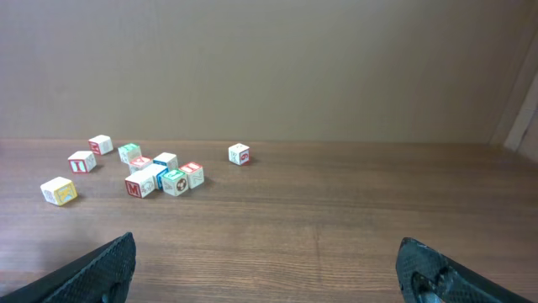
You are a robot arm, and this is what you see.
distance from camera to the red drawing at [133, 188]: 428 millimeters
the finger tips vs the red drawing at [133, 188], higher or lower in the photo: lower
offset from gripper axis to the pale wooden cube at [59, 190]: left: 314 millimeters / down: 153 millimeters
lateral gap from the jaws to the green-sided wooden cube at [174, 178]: left: 147 millimeters
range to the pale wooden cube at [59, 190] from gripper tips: 442 millimeters
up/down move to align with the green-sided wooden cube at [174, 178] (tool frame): down: 146 millimeters
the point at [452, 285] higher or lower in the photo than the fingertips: lower
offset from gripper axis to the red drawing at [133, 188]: left: 212 millimeters / down: 160 millimeters
